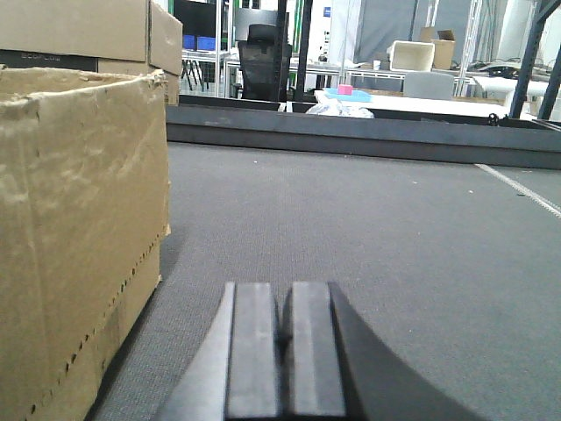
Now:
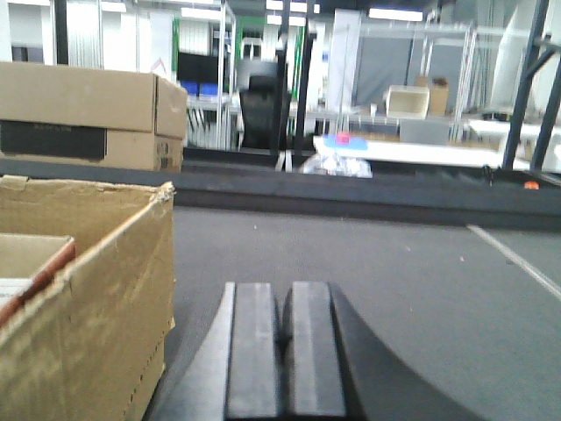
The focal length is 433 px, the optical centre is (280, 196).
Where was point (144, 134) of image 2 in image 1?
[137, 64]
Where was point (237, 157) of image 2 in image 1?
[237, 103]
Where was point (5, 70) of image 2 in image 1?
out of view
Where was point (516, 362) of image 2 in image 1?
[530, 280]
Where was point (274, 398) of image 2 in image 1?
on the gripper
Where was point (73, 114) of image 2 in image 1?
[61, 43]
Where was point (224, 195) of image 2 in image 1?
[223, 131]
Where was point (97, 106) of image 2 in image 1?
[87, 34]
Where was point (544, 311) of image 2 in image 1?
[558, 237]
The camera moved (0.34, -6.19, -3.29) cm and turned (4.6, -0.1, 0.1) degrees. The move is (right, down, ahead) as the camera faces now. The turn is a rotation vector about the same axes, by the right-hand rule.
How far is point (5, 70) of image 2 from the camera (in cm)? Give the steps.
In image 1: out of view, so can't triangulate
Depth ≈ 93.3 cm
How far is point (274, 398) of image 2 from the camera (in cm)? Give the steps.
In image 1: it moves with the camera, so can't triangulate
Depth ≈ 7.5 cm
